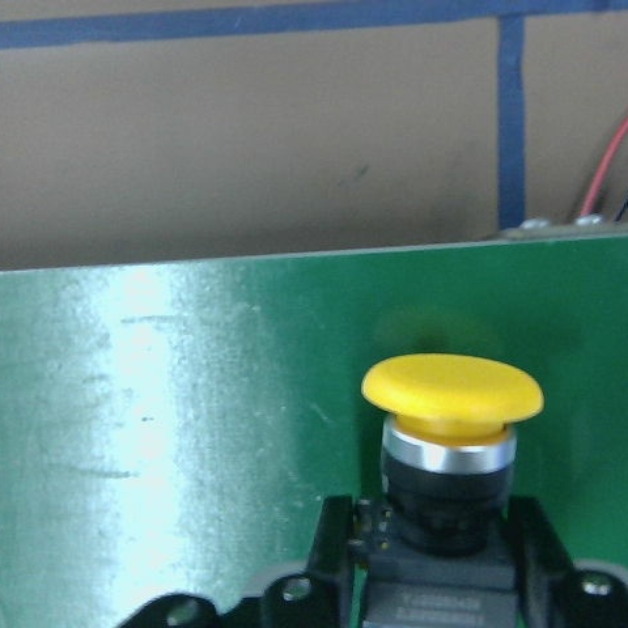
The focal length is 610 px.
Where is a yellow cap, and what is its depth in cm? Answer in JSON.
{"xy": [448, 399], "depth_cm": 13.6}
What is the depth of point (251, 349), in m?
0.17
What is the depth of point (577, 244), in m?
0.16
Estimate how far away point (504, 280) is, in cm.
16.2
